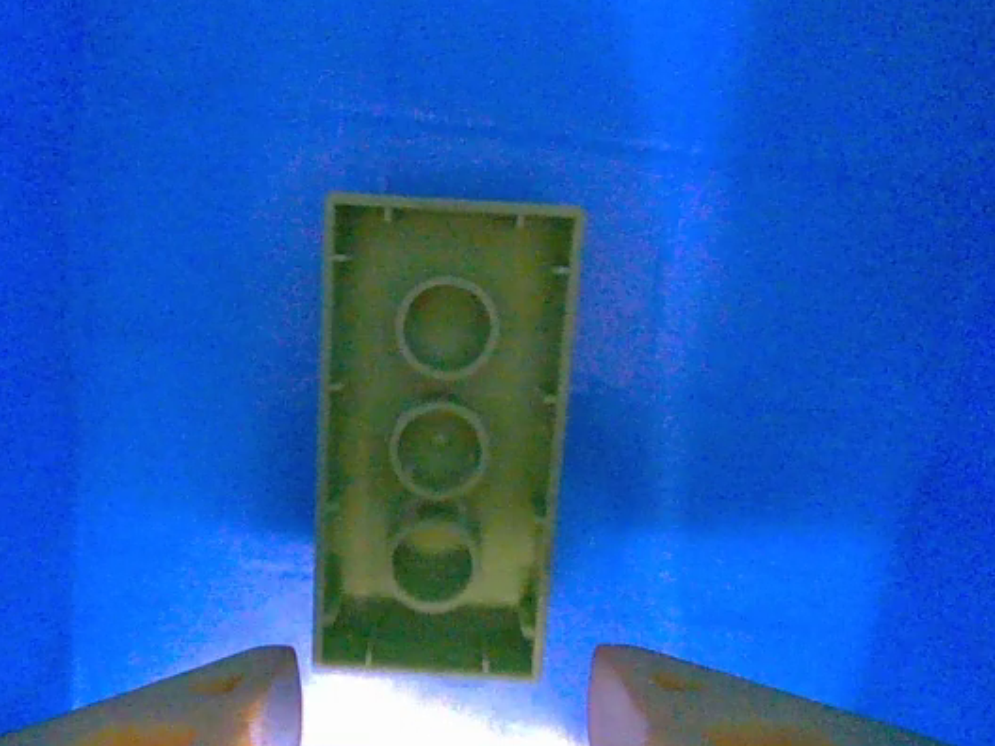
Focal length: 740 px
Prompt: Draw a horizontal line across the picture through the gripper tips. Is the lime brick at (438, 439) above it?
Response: yes

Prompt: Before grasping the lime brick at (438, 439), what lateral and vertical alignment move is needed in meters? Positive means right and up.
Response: -0.001, 0.025

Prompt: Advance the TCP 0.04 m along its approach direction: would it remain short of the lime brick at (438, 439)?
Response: no

